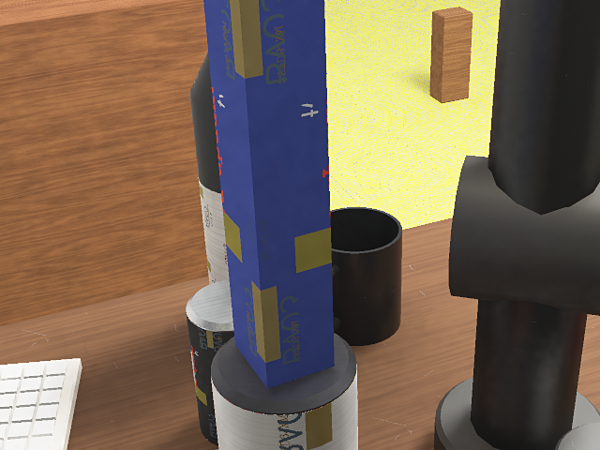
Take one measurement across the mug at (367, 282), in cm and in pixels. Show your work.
Actual size ≈ 12.7 cm
Edges: (365, 208), (369, 344)
Size in the image = sqrt((369 - 365)^2 + (344 - 208)^2) = 136 px
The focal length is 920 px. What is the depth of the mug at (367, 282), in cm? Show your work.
Depth = focal length * actual size / size in the image = 920 * 12.7 / 136 = 85.9 cm
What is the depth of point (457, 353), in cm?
82.3
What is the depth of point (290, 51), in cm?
37.0
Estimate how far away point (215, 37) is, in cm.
38.6
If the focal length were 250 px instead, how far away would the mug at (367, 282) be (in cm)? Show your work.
Depth = focal length * actual size / size in the image = 250 * 12.7 / 136 = 23.3 cm
